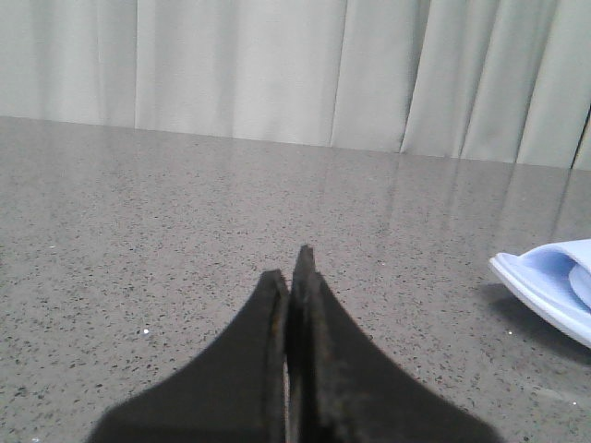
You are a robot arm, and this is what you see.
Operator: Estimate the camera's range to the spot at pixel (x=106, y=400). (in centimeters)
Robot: Approximately 21.2 centimeters
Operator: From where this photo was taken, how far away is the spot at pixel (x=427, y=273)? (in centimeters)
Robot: Approximately 36.0 centimeters
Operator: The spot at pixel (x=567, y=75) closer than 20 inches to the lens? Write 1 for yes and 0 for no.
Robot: 0
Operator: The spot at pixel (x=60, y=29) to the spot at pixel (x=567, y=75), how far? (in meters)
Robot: Approximately 0.785 meters
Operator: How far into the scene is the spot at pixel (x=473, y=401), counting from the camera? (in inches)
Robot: Approximately 9.2 inches
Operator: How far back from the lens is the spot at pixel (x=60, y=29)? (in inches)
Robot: Approximately 27.0 inches
